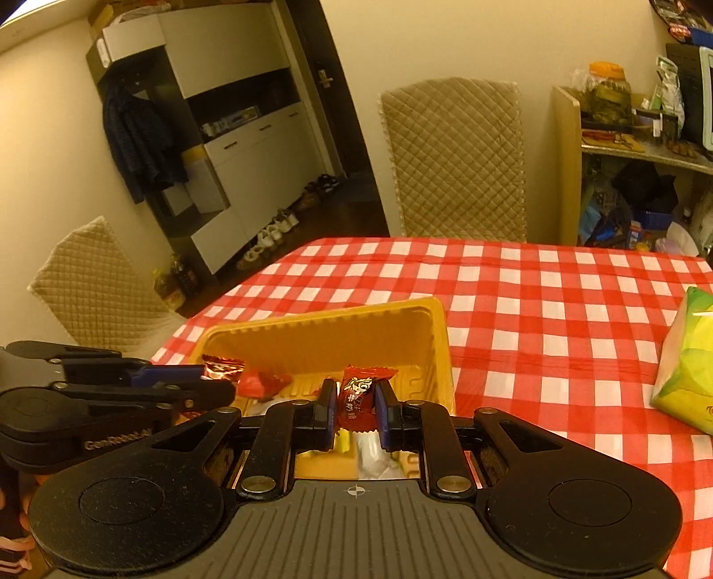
nearer the camera? pixel (207, 346) or pixel (250, 255)
Pixel (207, 346), by the look of it.
Taking 900 mm as the threshold, is pixel (493, 247) beyond it from the camera? Write 1 for yes and 0 for no.
0
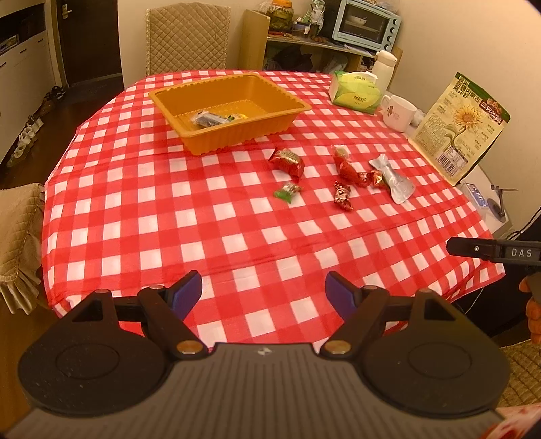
nearer the camera? pixel (204, 224) or pixel (281, 43)
Pixel (204, 224), by the look of it.
Taking 360 mm as the threshold, is pixel (323, 328) beyond it from the camera? Write 1 for yes and 0 for no.
0
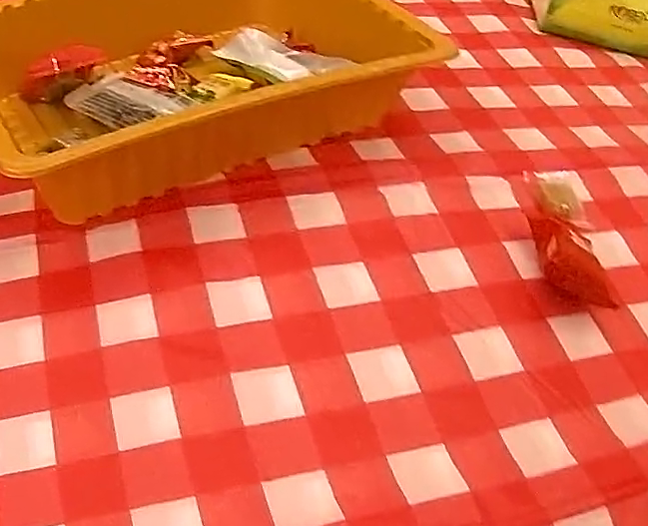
nearer the camera? pixel (632, 429) or pixel (232, 249)
Pixel (632, 429), by the look of it.
Taking 200 mm as the threshold, is pixel (24, 221) beyond it from the camera? Write 1 for yes and 0 for no.
1
